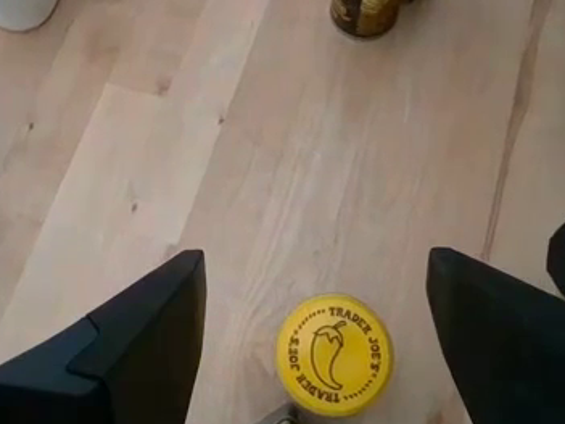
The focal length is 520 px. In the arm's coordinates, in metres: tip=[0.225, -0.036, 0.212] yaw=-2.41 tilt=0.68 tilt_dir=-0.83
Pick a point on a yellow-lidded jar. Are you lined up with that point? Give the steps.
Yellow-lidded jar: pixel (334, 355)
Going straight down, the gripper lands at: (289, 321)
Gap right in the image ≈ 0.017 m
Gap up in the image ≈ -0.014 m
Image right, in the arm's axes = (cos(yaw), sin(yaw)) = (cos(-2.41), sin(-2.41)) = (-0.744, -0.668)
Image up, in the arm's axes = (-sin(yaw), cos(yaw)) = (0.668, -0.744)
Move = gap right × image right + gap up × image up = 0.017 × (-0.744, -0.668) + (-0.014) × (0.668, -0.744) = (-0.022, -0.001) m
Goal = tip + move = (0.225, -0.036) + (-0.022, -0.001) = (0.203, -0.037) m
Distance to move = √((-0.022)² + (-0.001)²) = 0.022 m
Lined up (within 0.02 m)? 0.022 ≥ 0.02, so no
